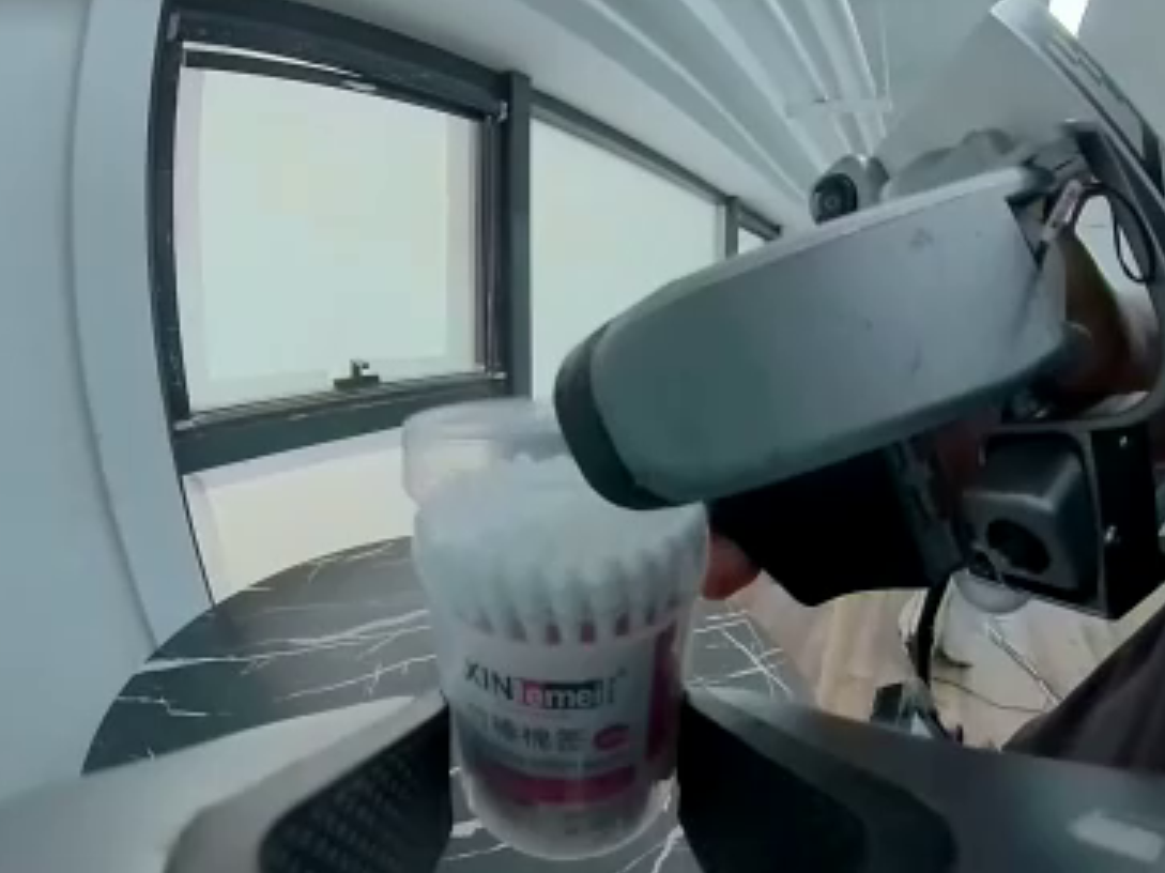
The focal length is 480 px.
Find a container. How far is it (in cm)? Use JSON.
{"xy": [569, 678], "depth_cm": 7.3}
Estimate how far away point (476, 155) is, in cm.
118.6
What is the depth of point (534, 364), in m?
1.519
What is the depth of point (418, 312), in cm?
120.5
